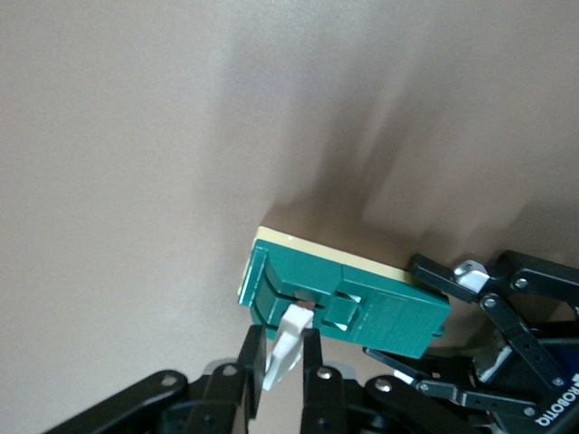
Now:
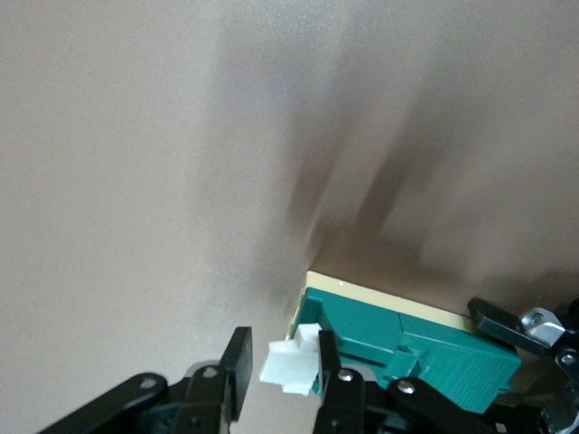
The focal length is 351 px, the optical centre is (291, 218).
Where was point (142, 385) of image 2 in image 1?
on the gripper
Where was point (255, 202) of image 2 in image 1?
[208, 157]
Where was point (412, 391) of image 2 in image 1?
on the gripper
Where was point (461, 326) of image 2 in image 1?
[401, 278]
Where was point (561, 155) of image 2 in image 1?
[487, 116]
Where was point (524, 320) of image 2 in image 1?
[456, 271]
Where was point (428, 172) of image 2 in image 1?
[368, 130]
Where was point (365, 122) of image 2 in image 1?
[309, 80]
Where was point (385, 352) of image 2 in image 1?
[324, 294]
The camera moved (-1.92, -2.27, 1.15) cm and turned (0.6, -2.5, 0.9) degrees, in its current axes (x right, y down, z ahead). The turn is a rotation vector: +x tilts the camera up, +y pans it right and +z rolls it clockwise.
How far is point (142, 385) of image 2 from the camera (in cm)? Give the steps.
Same point in image 1: it moves with the camera, so can't triangulate
Depth ≈ 11.0 cm
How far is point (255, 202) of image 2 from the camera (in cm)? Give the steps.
Same point in image 1: (208, 157)
Lens distortion: small
With the camera's turn undone = (208, 157) rotated by (-0.6, 2.5, -0.9) degrees = (223, 163)
Parallax in y = 163 - 202 = -39 px
Pixels from centre = 163 - 218 = -55 px
Depth = (focal length × move down - pixels from centre × move ahead) / parallax = (351 × (-2.27) - (-55) × 1.15) / (-39) = (-796.77 - (-63.25)) / (-39) = -733.52 / (-39) = 18.8 cm
